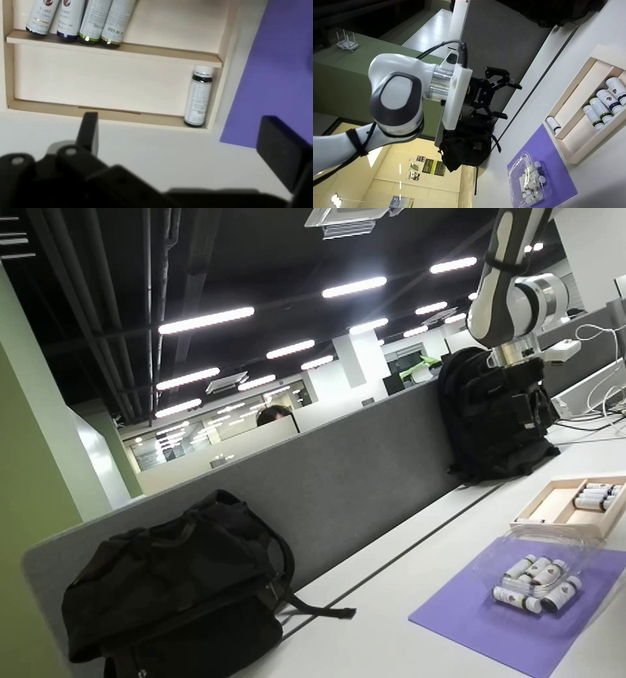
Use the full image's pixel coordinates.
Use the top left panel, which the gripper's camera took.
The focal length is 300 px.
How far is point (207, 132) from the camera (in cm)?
37.8
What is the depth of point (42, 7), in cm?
31.6
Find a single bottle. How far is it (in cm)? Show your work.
Location: (199, 99)
Opposite edges: (193, 126), (204, 66)
Size in pixels = √((204 - 193)² + (126 - 66)²) = 61 px
Real size ≈ 7.7 cm
Distance from the camera = focal length × real size / size in pixels = 300 × 7.7 / 61 = 37.9 cm
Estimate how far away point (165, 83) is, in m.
0.376
